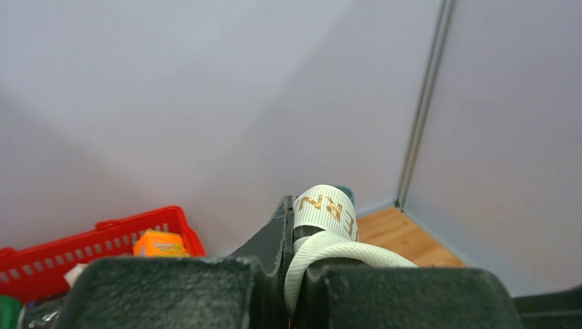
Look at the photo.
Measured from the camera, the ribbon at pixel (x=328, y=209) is 11 centimetres away.
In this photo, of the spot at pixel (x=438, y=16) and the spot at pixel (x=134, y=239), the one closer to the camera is the spot at pixel (x=134, y=239).
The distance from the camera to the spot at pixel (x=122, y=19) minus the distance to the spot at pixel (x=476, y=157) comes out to -29 centimetres.
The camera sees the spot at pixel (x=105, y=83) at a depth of 52 centimetres.
